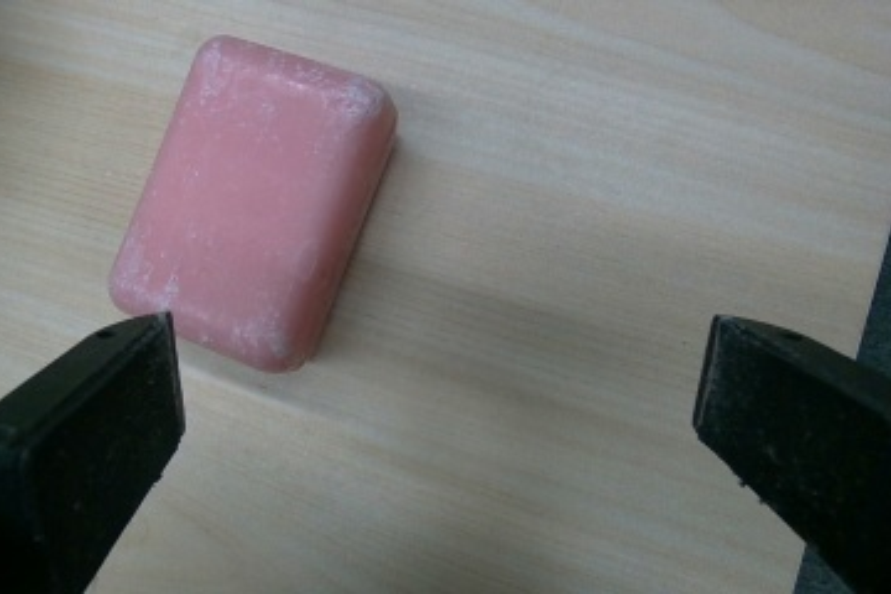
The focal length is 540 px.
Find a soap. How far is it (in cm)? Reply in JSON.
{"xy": [236, 251], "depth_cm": 12.9}
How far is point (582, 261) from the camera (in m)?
0.145
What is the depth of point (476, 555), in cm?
14.4
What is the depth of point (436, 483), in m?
0.147
